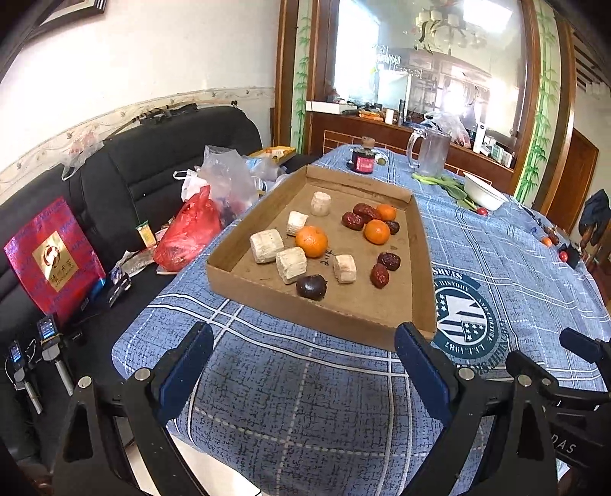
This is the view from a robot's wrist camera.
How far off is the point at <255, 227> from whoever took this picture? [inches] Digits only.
10.8

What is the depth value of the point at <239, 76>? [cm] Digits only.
117.5

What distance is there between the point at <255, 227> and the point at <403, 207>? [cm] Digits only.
27.1

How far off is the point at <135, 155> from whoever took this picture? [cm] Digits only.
71.0

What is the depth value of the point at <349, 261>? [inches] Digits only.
8.8

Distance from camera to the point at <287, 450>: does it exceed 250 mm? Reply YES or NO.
NO.

